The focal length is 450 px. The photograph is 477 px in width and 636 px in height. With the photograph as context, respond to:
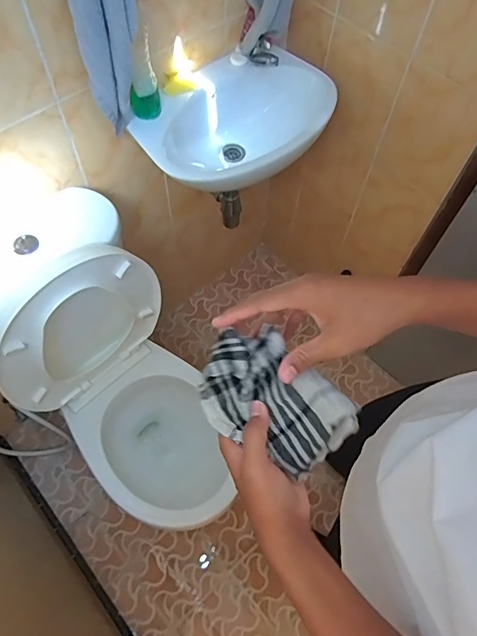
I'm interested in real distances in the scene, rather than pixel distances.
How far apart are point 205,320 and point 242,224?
0.371 metres

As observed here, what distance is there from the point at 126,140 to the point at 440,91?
2.092ft

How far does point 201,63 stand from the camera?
953 mm

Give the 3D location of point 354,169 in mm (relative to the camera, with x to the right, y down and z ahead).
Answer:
(309, -393, 1186)

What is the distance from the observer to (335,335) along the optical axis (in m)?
0.393

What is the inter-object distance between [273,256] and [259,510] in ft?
4.771

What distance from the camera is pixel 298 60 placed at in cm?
98.0

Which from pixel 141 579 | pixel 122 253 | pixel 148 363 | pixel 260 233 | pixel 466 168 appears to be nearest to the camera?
pixel 122 253

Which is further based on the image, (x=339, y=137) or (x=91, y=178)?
(x=339, y=137)

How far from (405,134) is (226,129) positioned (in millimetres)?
400

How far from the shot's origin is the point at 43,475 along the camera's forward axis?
1.372 meters

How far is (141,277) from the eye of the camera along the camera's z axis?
35.40 inches

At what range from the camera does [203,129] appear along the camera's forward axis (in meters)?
1.001

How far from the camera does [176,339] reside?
5.133 feet

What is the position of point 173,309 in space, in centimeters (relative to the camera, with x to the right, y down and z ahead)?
(-23.2, -3.0, 161.1)

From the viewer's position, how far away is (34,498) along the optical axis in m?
1.298

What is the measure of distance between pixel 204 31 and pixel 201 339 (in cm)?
95.2

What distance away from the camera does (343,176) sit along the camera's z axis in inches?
48.16

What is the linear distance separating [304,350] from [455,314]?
5.07 inches

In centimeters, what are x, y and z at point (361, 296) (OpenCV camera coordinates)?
(10.6, -1.8, 38.6)

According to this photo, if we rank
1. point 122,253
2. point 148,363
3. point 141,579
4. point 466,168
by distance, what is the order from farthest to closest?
point 141,579
point 148,363
point 466,168
point 122,253

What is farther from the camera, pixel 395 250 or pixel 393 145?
pixel 395 250

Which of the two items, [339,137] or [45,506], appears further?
[45,506]
